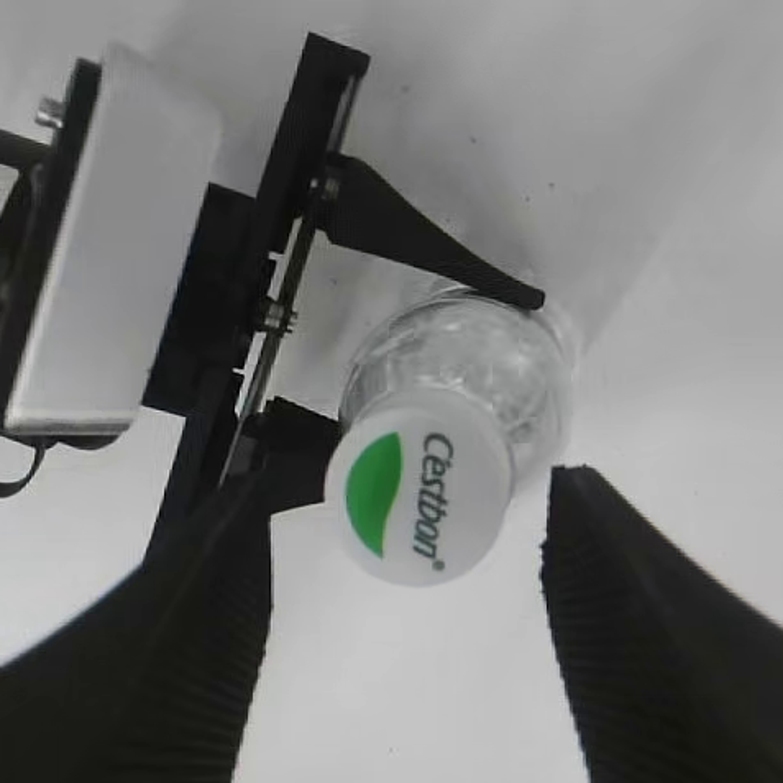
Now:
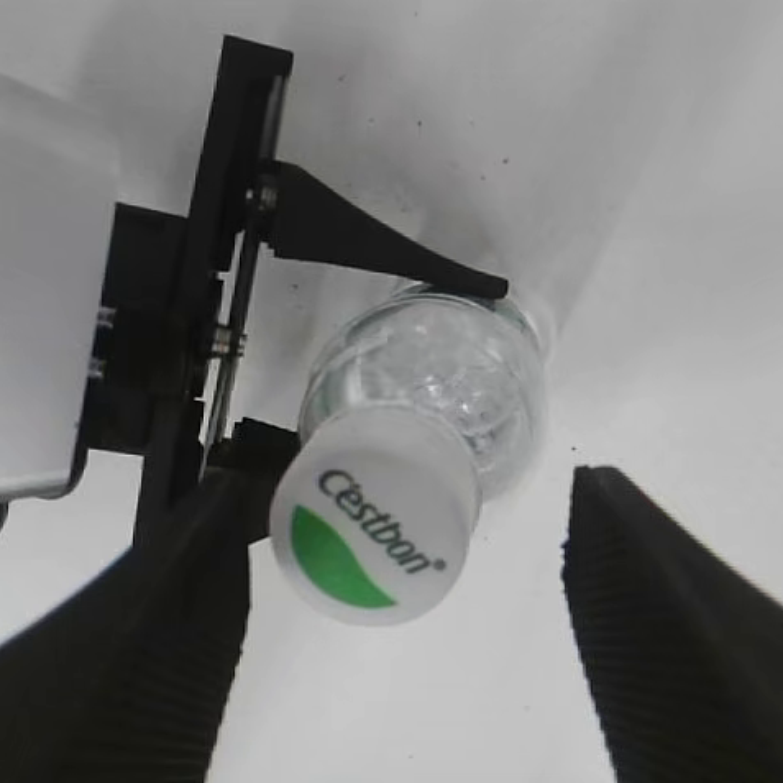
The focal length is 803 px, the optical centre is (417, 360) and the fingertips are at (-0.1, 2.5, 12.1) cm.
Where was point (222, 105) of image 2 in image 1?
[298, 98]
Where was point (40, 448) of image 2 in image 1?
[113, 388]
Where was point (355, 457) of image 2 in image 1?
[416, 424]
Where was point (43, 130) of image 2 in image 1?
[155, 97]
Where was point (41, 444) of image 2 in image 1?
[115, 384]
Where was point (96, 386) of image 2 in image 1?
[165, 340]
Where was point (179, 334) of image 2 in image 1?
[237, 303]
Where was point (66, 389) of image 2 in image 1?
[145, 335]
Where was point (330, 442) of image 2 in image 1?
[387, 412]
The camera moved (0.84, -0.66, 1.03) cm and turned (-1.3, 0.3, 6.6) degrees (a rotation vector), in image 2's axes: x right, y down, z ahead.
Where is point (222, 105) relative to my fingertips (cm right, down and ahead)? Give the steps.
Same point in image 1: (298, 98)
Lens distortion: small
Corrected for the turn = (298, 98) rotated by (1.3, -0.3, -6.6) degrees = (262, 93)
Parallax in x = 262 - 222 = 40 px
Pixels from centre = 262 - 417 = -155 px
Depth = (focal length * move right - pixels from centre * move ahead) / parallax = (803 * 0.84 - (-155) * 1.03) / 40 = (674.52 - (-159.65)) / 40 = 834.17 / 40 = 20.9 cm
Right of the camera = (x - centre x) * depth / focal length = (222 - 417) * 20.9 / 803 = -5.1 cm
Down from the camera = (y - centre y) * depth / focal length = (105 - 360) * 20.9 / 803 = -6.6 cm
Offset = (right, down, depth) - fingertips = (-5.1, -6.6, 20.9) - (-0.1, 2.5, 12.1) = (-5.0, -9.1, 8.8) cm
Between the fingers? no
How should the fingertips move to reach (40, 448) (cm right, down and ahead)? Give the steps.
Same point in image 1: (113, 388)
Lens distortion: small
Corrected for the turn = (113, 388) rotated by (1.3, -0.3, -6.6) degrees = (113, 405)
Parallax in x = 113 - 40 = 73 px
Pixels from centre = 113 - 417 = -304 px
Depth = (focal length * move right - pixels from centre * move ahead) / parallax = (803 * 0.84 - (-304) * 1.03) / 73 = (674.52 - (-313.12)) / 73 = 987.64 / 73 = 13.5 cm
Right of the camera = (x - centre x) * depth / focal length = (40 - 417) * 13.5 / 803 = -6.3 cm
Down from the camera = (y - centre y) * depth / focal length = (448 - 360) * 13.5 / 803 = 1.5 cm
Offset = (right, down, depth) - fingertips = (-6.3, 1.5, 13.5) - (-0.1, 2.5, 12.1) = (-6.2, -1.0, 1.4) cm
Between the fingers? no
